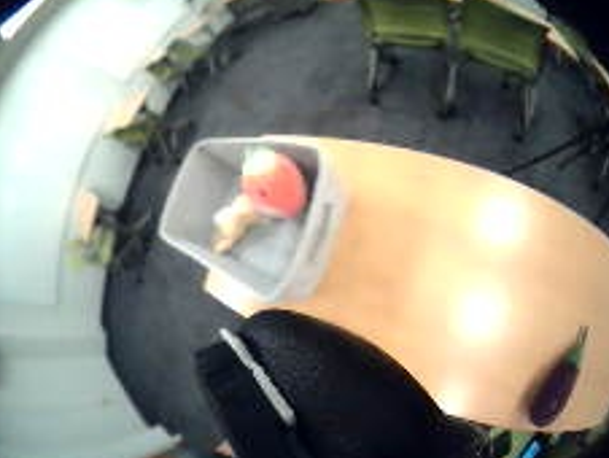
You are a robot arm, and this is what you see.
<question>Judge whether pixel x=270, y=36 lies more than 0.9 m away from the camera. Format: JSON</question>
<answer>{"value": true}</answer>
<question>So how far is pixel x=289, y=79 from pixel x=270, y=36? In m, please. Format: JSON</question>
<answer>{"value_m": 1.05}</answer>
<question>Figure out whether pixel x=273, y=87 or pixel x=365, y=55 is nearer the camera. Format: JSON</question>
<answer>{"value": "pixel x=365, y=55"}</answer>
<question>How far away does pixel x=289, y=79 sit from the point where this was shot? In m, please. Format: JSON</question>
<answer>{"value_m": 1.53}</answer>
<question>Which of pixel x=343, y=111 and pixel x=397, y=157 is at the greater distance from the camera? Format: JSON</question>
<answer>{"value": "pixel x=343, y=111"}</answer>
<question>How far does the camera sit from pixel x=448, y=265? In m, please. Format: JSON</question>
<answer>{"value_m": 0.34}</answer>
